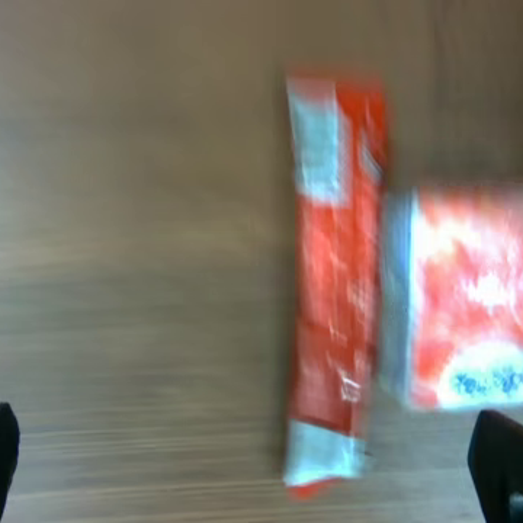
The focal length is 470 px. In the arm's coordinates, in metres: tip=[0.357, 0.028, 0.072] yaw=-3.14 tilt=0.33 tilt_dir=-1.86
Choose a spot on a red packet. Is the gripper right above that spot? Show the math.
Red packet: pixel (337, 106)
Spot straight below the gripper: (223, 329)
Error right in the image ≈ 0.038 m
Error up in the image ≈ 0.079 m
Image right, in the arm's axes = (cos(yaw), sin(yaw)) = (cos(-3.14), sin(-3.14)) = (-1.000, -0.002)
Image up, in the arm's axes = (-sin(yaw), cos(yaw)) = (0.002, -1.000)
Move = error right × image right + error up × image up = 0.038 × (-1.000, -0.002) + 0.079 × (0.002, -1.000) = (-0.038, -0.079) m
Goal = tip + move = (0.357, 0.028) + (-0.038, -0.079) = (0.319, -0.051) m
Length of the move = √((-0.038)² + (-0.079)²) = 0.088 m
Lined up (within 0.02 m)? 0.088 ≥ 0.02, so no
